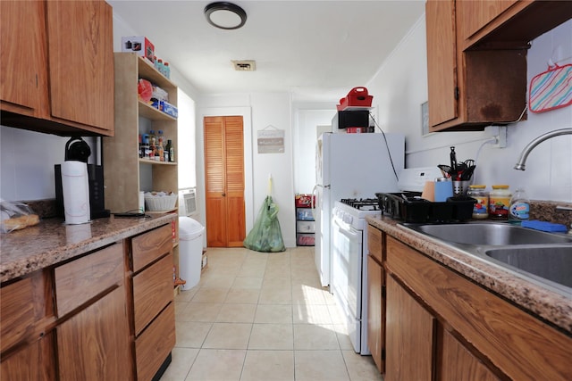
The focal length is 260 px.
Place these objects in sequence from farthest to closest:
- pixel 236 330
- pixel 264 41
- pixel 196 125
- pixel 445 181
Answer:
pixel 196 125
pixel 264 41
pixel 236 330
pixel 445 181

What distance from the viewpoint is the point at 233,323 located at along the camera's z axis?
81.4 inches

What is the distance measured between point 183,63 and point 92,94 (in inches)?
75.5

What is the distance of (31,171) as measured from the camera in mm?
1434

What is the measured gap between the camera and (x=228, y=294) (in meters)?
2.60

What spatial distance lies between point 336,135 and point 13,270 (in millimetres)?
2323

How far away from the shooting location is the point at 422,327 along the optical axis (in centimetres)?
93

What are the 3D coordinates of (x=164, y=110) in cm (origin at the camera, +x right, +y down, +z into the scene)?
(-103, -68, 225)

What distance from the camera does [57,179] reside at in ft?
4.68

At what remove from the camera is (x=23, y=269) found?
2.23 feet

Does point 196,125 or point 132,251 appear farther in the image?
point 196,125

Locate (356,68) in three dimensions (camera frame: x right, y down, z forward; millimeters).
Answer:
(866, -1511, 3258)

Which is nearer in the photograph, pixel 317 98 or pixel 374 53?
pixel 374 53

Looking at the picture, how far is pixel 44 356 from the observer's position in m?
0.75

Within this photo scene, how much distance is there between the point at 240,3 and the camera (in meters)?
2.03

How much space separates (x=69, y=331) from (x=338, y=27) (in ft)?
8.86

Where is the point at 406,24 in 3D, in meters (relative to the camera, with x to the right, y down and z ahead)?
(1.06, -1.46, 2.33)

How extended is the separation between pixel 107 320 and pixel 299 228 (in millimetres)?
3430

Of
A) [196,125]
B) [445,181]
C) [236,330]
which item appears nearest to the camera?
[445,181]

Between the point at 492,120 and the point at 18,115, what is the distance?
2.15m

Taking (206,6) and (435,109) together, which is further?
(206,6)

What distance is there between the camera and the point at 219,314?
2.21 meters

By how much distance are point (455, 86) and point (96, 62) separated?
1.89 meters
